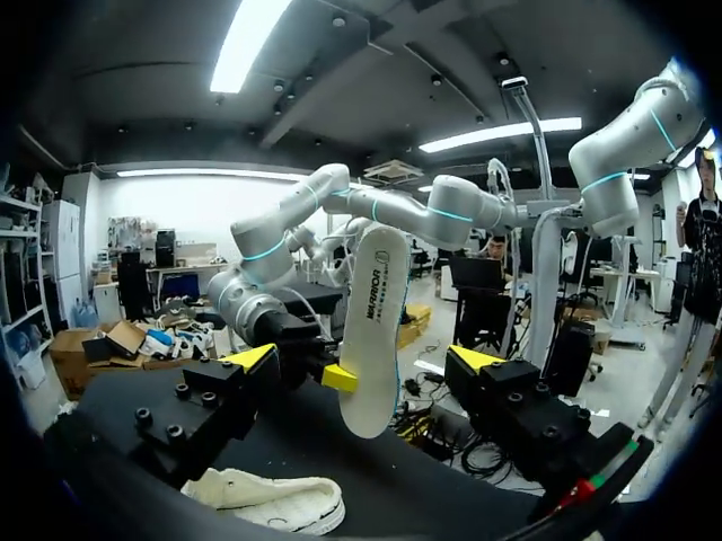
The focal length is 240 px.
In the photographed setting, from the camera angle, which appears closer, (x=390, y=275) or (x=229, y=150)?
(x=390, y=275)

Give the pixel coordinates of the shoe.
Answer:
(271, 502)

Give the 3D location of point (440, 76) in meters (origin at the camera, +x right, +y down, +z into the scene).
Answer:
(1.018, -2.486, 2.294)

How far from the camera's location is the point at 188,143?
2996 mm

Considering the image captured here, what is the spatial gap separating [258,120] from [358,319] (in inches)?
171.43

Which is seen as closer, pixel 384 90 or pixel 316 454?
pixel 316 454

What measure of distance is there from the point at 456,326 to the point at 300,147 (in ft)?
14.54

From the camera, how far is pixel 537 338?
2.302ft

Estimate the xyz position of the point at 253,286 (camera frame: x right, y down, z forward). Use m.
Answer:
(-0.206, 0.042, 0.412)

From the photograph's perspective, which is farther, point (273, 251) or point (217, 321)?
point (217, 321)

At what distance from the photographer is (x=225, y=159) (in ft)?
11.53

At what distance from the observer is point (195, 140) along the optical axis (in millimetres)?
3060

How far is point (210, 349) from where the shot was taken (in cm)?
109.9

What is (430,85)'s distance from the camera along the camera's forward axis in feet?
8.43

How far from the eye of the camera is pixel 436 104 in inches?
120.08

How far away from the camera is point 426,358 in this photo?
2045mm

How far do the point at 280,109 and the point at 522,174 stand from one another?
5054 mm

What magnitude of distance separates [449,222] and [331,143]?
16.371ft
